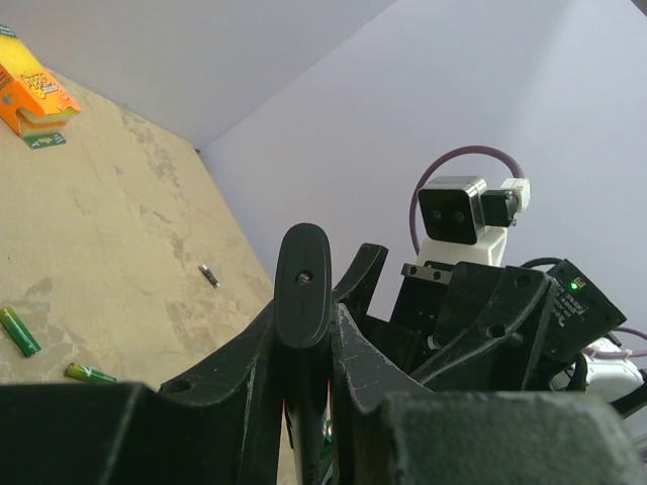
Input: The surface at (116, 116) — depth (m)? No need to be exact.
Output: 0.68
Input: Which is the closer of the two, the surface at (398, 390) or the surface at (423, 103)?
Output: surface at (398, 390)
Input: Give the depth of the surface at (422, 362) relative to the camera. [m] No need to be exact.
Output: 0.25
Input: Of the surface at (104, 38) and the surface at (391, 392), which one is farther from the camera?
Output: surface at (104, 38)
